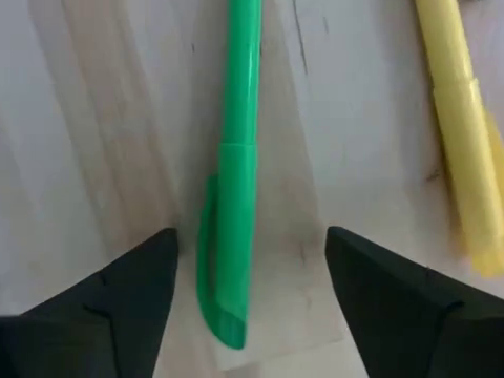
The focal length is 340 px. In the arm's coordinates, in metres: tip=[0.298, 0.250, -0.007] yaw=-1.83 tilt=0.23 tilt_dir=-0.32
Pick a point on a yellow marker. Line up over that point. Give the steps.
Yellow marker: at (469, 158)
Spot straight below the gripper: (260, 245)
Offset right in the image ≈ 0.062 m
Offset up in the image ≈ 0.029 m
Image right, in the arm's axes = (cos(yaw), sin(yaw)) = (cos(-1.83), sin(-1.83)) = (-0.256, -0.967)
Image up, in the arm's axes = (-sin(yaw), cos(yaw)) = (0.967, -0.256)
Move = offset right × image right + offset up × image up = 0.062 × (-0.256, -0.967) + 0.029 × (0.967, -0.256) = (0.012, -0.067) m
Goal = tip + move = (0.298, 0.250) + (0.012, -0.067) = (0.310, 0.183) m
Distance to move = √(0.012² + (-0.067)²) = 0.068 m
Lined up to begin with (within 0.02 m)? 0.068 ≥ 0.02, so no
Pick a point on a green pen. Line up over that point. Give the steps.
Green pen: at (236, 167)
Spot straight below the gripper: (260, 245)
Offset right in the image ≈ -0.009 m
Offset up in the image ≈ 0.026 m
Image right, in the arm's axes = (cos(yaw), sin(yaw)) = (cos(-1.83), sin(-1.83)) = (-0.256, -0.967)
Image up, in the arm's axes = (-sin(yaw), cos(yaw)) = (0.967, -0.256)
Move = offset right × image right + offset up × image up = -0.009 × (-0.256, -0.967) + 0.026 × (0.967, -0.256) = (0.027, 0.002) m
Goal = tip + move = (0.298, 0.250) + (0.027, 0.002) = (0.325, 0.252) m
Distance to move = √(0.027² + 0.002²) = 0.027 m
Lined up to begin with (within 0.02 m)? 0.027 ≥ 0.02, so no
